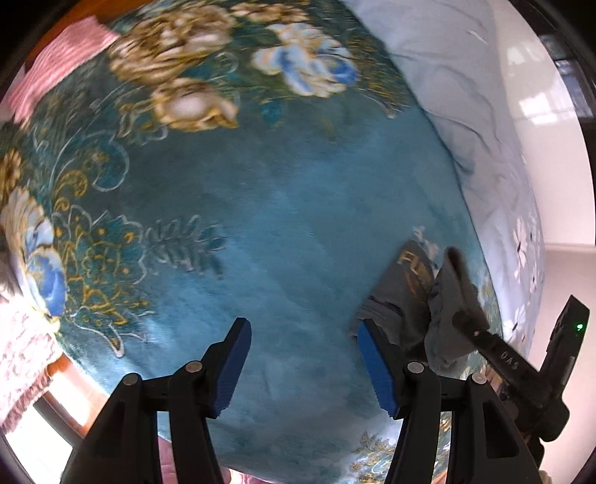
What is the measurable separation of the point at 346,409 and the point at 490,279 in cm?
57.1

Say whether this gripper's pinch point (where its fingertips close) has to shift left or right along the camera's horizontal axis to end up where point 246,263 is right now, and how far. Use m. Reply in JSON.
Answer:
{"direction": "left", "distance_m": 0.060}

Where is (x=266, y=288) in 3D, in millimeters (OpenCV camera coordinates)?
(-39, 38, 262)

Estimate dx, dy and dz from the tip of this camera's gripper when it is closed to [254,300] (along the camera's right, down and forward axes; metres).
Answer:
(-0.052, 0.017, 0.126)

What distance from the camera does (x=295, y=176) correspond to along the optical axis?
276 millimetres

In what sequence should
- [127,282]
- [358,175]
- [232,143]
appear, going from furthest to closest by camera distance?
1. [358,175]
2. [232,143]
3. [127,282]

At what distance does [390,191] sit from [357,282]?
0.159 meters

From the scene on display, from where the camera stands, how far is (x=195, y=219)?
0.229 meters

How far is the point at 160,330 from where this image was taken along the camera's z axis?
21.3 cm

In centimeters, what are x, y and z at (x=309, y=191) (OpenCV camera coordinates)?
(1.2, -8.1, 28.3)

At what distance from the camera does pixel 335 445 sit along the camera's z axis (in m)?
0.304

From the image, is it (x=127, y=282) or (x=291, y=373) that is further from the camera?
(x=291, y=373)

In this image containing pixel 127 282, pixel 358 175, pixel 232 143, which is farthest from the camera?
pixel 358 175

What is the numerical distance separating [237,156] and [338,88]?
0.218 meters

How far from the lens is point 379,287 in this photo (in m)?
0.317

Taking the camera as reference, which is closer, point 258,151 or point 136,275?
point 136,275

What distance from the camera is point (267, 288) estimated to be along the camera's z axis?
0.262 metres

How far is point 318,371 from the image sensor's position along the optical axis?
291 millimetres

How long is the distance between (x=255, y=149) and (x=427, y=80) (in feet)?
1.433

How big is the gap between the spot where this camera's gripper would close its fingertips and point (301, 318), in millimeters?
156

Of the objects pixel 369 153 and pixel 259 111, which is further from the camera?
pixel 369 153

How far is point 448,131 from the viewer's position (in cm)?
38.6

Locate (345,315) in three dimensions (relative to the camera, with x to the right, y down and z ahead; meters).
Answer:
(0.064, 0.082, 0.305)

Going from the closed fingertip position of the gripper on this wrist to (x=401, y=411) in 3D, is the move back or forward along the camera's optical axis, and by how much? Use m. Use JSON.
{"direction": "back", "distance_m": 0.071}

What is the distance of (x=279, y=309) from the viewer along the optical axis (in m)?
0.269

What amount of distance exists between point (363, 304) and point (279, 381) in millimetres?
160

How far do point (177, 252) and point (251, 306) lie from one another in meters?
0.104
